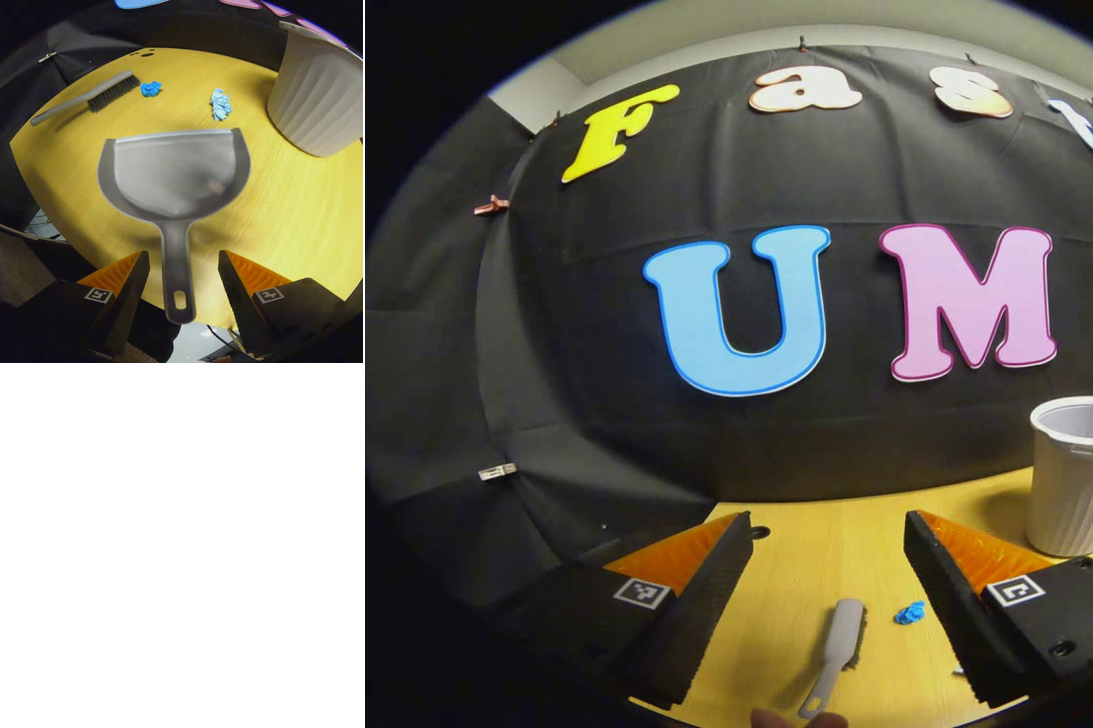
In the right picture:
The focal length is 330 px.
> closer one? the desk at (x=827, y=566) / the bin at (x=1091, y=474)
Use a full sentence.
Between the desk at (x=827, y=566) and the bin at (x=1091, y=474), the lens is nearest to the bin.
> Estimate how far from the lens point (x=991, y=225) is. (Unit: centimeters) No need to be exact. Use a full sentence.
The depth of point (x=991, y=225) is 37 centimeters.
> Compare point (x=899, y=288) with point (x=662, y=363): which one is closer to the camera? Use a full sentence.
Point (x=899, y=288) and point (x=662, y=363) differ in depth, and the closer of them is point (x=899, y=288).
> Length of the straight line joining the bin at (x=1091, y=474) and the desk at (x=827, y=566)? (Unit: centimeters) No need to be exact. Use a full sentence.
As the crow flies, the bin at (x=1091, y=474) to the desk at (x=827, y=566) is 45 centimeters.
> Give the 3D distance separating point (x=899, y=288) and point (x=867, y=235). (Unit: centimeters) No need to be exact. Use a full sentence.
The direct distance between point (x=899, y=288) and point (x=867, y=235) works out to 11 centimeters.
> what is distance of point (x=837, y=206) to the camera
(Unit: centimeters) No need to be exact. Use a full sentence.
The estimated depth of point (x=837, y=206) from the camera is 46 centimeters.
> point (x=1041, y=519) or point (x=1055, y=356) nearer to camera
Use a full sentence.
Of point (x=1055, y=356) and point (x=1041, y=519), the one nearer the lens is point (x=1041, y=519).
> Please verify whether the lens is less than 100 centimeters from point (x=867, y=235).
yep
